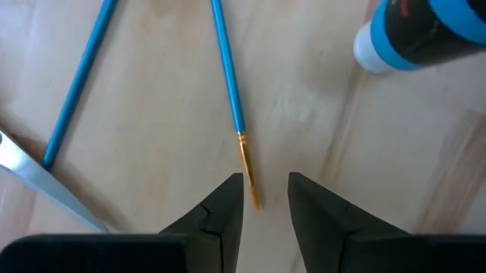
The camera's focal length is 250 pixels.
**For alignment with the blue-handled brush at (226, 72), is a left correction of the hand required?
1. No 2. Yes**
2

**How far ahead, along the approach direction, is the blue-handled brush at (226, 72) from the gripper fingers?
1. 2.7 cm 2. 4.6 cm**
1

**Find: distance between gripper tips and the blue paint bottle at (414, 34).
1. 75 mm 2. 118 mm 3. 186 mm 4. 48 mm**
1

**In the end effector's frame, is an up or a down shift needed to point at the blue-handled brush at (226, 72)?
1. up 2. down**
1

